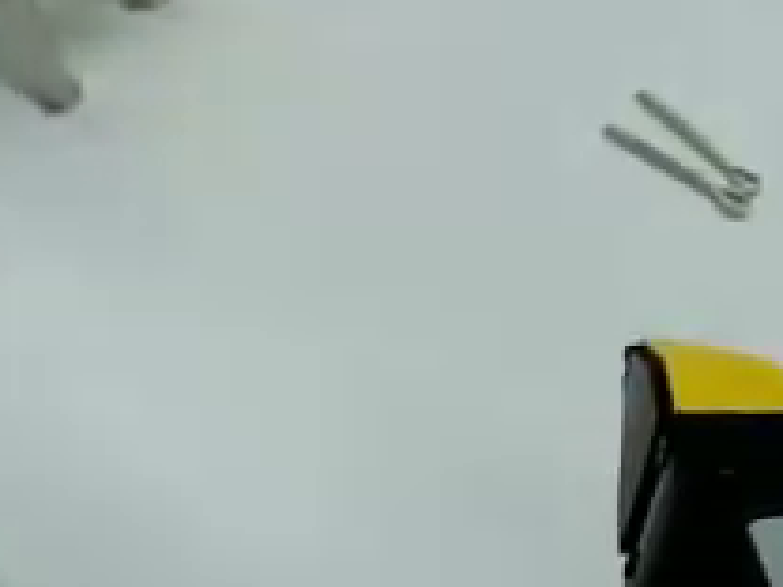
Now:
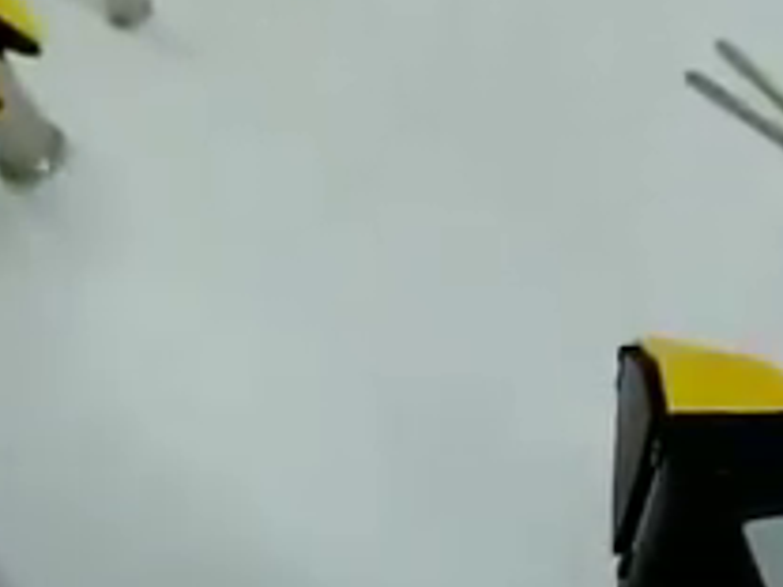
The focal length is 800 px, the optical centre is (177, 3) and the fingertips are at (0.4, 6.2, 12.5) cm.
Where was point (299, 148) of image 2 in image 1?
[230, 222]
